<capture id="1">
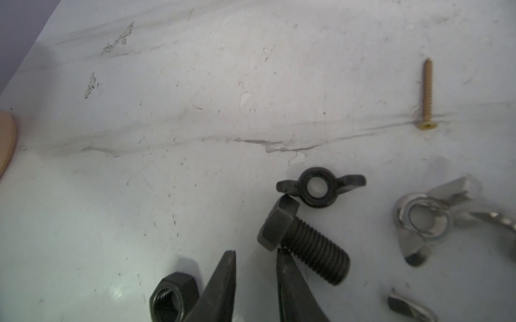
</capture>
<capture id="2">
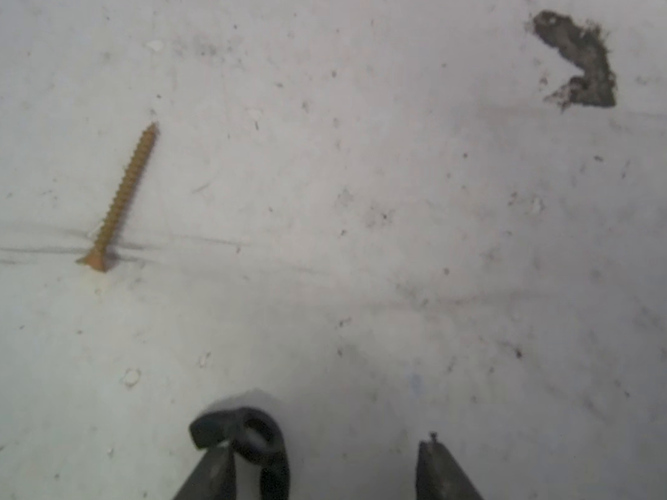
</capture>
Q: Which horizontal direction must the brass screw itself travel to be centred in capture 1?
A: left
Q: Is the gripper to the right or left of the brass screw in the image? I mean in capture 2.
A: right
